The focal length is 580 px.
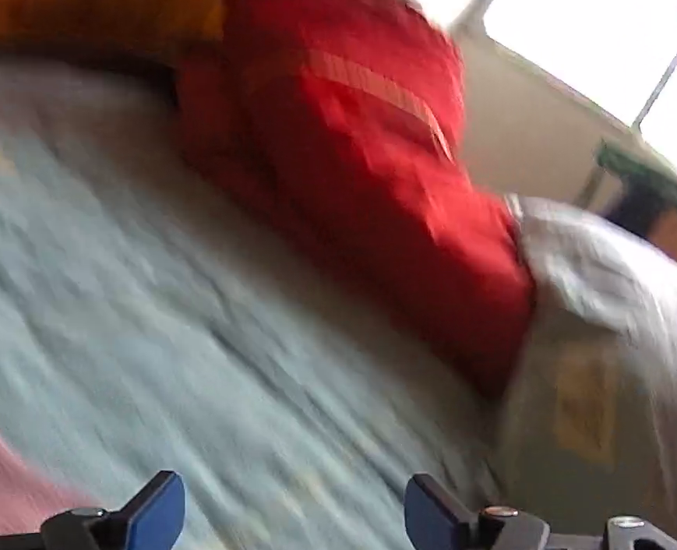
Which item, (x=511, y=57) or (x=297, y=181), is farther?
(x=511, y=57)

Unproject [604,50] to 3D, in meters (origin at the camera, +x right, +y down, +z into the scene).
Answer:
(1.085, -0.941, 2.081)

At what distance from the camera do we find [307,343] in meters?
0.453

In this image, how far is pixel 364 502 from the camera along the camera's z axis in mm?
321

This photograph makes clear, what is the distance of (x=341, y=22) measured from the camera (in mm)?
731

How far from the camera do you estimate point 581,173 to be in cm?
211.9

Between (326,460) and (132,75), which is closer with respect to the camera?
(326,460)

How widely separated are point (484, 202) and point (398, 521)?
22.13 inches

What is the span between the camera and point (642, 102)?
80.35 inches

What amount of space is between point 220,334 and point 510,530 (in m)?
0.316

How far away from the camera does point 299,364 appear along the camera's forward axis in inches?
16.39

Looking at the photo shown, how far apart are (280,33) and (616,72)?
1929 mm

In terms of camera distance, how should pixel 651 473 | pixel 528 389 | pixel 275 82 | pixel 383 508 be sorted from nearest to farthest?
1. pixel 383 508
2. pixel 651 473
3. pixel 528 389
4. pixel 275 82

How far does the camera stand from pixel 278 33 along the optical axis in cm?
65.9

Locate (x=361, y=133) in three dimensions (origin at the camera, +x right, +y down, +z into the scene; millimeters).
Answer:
(27, -157, 634)

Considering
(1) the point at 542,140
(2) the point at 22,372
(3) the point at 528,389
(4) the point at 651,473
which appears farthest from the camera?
(1) the point at 542,140

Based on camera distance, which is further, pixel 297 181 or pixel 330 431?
pixel 297 181

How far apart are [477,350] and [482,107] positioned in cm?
189.8

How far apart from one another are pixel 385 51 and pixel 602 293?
434 millimetres

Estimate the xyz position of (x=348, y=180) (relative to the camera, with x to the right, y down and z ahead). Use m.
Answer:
(0.011, -0.098, 0.600)

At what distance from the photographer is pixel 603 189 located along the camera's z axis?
1.694 m

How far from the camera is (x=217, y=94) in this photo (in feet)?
2.184

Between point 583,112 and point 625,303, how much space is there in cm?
179.7
